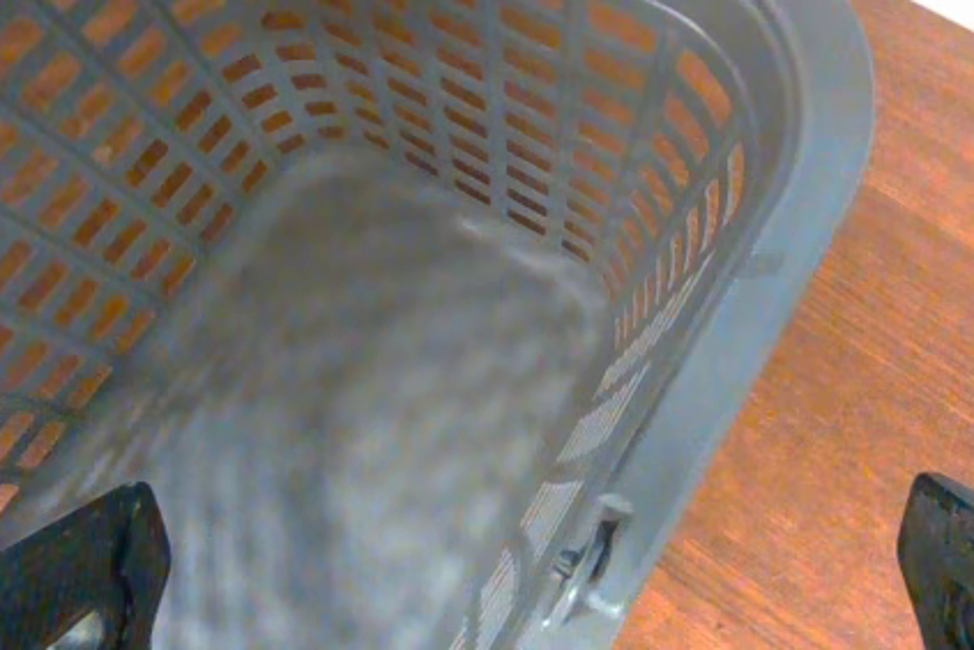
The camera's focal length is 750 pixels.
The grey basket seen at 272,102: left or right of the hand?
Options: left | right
left
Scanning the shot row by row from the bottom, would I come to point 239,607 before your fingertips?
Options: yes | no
yes
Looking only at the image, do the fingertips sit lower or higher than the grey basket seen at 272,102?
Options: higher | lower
lower
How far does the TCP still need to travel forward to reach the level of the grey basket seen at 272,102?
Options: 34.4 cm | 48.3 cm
34.4 cm
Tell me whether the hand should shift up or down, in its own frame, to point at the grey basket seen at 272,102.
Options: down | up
down
